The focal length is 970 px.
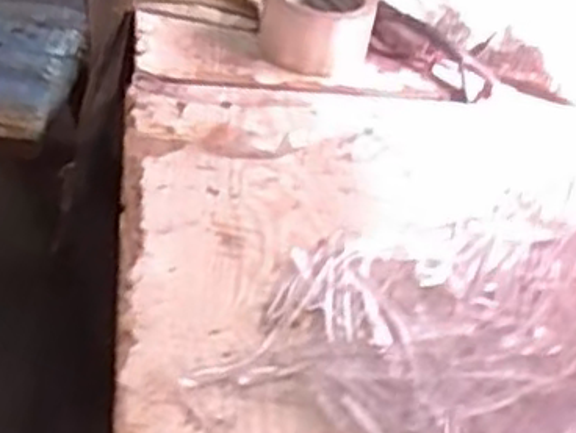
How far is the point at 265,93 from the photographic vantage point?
85.2 cm

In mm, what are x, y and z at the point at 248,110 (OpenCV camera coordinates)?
(-34, -91, 823)

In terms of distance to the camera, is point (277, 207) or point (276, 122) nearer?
point (277, 207)

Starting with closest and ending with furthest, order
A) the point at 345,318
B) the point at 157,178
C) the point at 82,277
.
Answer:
the point at 345,318 → the point at 157,178 → the point at 82,277

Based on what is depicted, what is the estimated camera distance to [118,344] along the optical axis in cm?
60.1

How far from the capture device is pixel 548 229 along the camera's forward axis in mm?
625

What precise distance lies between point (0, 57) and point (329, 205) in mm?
801

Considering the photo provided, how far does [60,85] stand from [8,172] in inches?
20.58

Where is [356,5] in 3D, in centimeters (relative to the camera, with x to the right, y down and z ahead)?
(6.4, -19.8, 89.9)

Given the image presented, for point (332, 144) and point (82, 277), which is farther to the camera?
point (82, 277)

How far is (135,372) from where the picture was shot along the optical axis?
57.8cm

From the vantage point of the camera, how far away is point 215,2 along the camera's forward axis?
0.948m

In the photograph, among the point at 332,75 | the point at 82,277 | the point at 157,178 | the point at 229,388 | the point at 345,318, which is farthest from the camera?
the point at 82,277

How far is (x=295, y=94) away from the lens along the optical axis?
0.860m

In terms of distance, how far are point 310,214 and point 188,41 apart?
0.894 ft

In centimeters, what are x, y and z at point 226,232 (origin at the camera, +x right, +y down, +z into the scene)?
(-4.4, 1.1, 69.7)

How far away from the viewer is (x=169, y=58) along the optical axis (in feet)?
2.897

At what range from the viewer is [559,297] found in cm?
60.1

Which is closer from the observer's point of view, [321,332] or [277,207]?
[321,332]

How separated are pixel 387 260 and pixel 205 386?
18.5cm

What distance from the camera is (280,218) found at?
721 millimetres

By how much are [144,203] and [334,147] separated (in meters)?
0.184

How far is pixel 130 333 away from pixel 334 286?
14.0cm
